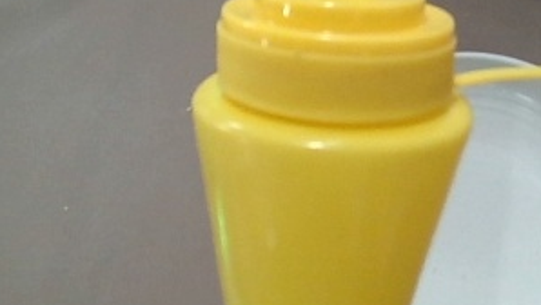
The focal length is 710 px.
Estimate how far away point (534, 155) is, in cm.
35.1
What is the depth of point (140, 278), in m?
0.429
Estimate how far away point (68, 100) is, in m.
0.529
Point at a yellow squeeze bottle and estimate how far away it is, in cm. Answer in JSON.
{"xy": [333, 120], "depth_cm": 9.0}
